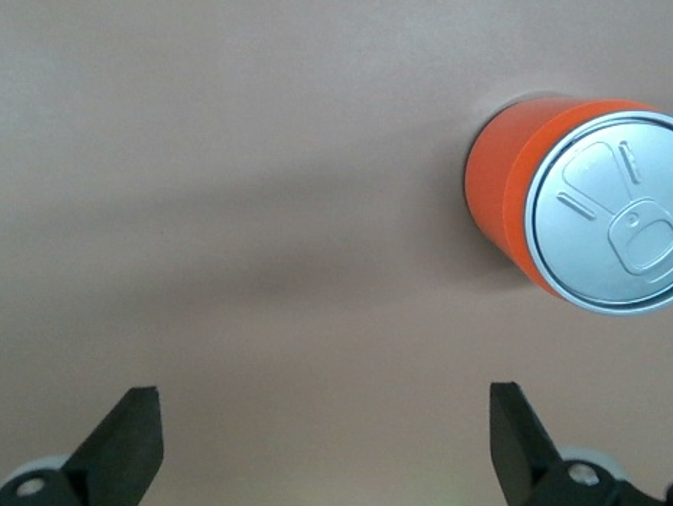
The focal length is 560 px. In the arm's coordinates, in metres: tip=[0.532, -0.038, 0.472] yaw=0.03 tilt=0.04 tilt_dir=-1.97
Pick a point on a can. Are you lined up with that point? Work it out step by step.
Can: at (605, 197)
Going straight down, the gripper lands at: (356, 176)
Offset right in the image ≈ 0.198 m
Offset up in the image ≈ 0.008 m, after correcting for the viewing angle (in raw pixels, the point is below the landing spot)
Image right, in the arm's axes = (cos(yaw), sin(yaw)) = (cos(0.03), sin(0.03)) = (1.000, 0.030)
Image up, in the arm's axes = (-sin(yaw), cos(yaw)) = (-0.030, 1.000)
Move = offset right × image right + offset up × image up = 0.198 × (1.000, 0.030) + 0.008 × (-0.030, 1.000) = (0.198, 0.014) m
Target = tip + move = (0.532, -0.038) + (0.198, 0.014) = (0.730, -0.024) m
Length of the move = √(0.198² + 0.014²) = 0.198 m
Lined up (within 0.02 m)? 0.198 ≥ 0.02, so no
